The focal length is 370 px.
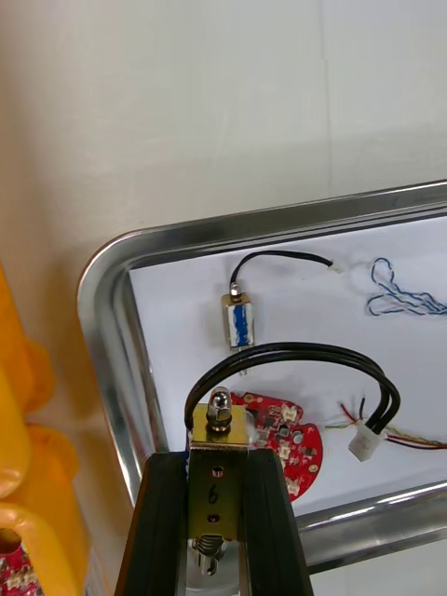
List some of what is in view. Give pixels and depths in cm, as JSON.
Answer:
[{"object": "metal tray", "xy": [112, 306], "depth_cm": 19.2}]

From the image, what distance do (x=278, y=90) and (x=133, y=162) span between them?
8.5 cm

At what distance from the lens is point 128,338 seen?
20.6 centimetres

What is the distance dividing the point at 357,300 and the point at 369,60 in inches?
5.30

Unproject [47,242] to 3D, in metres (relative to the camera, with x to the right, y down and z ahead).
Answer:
(-0.091, -0.025, 0.197)

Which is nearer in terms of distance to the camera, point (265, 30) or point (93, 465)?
point (265, 30)

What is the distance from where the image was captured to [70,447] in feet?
0.77

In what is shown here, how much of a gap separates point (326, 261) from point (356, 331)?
0.05 m

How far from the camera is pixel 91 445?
0.777 feet

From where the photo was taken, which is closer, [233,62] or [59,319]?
[233,62]

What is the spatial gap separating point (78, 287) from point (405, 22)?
218 mm

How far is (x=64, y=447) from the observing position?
22.8 centimetres

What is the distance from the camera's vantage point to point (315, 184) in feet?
0.68

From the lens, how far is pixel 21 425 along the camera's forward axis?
154mm

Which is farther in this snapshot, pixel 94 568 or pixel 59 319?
pixel 94 568

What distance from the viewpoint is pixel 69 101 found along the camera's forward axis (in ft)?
0.59

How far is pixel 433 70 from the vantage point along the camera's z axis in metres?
0.20

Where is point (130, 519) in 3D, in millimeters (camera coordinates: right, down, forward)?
(-60, 164, 258)
